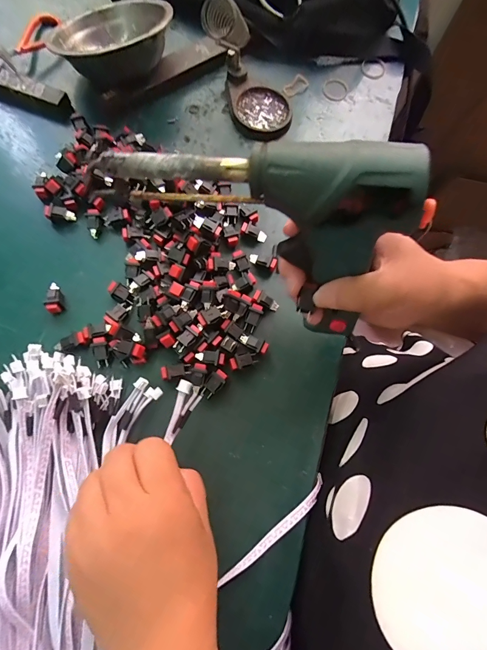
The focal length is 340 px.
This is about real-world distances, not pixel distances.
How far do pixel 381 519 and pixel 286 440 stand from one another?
108 mm

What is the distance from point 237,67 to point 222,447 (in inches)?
15.73

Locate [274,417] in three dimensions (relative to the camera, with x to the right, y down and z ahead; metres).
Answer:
(0.027, 0.080, 0.300)

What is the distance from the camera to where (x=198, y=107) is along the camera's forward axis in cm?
39.0

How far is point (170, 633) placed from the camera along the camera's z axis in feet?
0.561

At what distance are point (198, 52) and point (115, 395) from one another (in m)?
0.390

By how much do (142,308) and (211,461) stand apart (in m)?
0.143

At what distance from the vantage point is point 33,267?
0.324 meters

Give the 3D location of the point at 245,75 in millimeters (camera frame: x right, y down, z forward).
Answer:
(2, -279, 384)

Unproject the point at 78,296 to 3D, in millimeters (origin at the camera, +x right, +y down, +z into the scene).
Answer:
(-151, -26, 315)

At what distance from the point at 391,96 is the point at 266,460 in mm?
439

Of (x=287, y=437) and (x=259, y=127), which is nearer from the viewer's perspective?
(x=287, y=437)

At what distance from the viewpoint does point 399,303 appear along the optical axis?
0.218 m

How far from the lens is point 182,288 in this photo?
299mm

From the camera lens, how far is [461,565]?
0.534ft

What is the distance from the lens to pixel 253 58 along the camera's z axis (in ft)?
1.352

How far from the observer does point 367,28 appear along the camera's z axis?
1.316 feet

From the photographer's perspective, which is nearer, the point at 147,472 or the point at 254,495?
the point at 147,472

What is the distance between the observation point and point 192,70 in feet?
1.299

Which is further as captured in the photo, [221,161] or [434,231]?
[434,231]

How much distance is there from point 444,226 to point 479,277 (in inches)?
30.33

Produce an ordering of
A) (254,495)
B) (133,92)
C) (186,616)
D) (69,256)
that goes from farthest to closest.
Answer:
(133,92) → (69,256) → (254,495) → (186,616)

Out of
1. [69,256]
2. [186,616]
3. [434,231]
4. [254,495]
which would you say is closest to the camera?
[186,616]
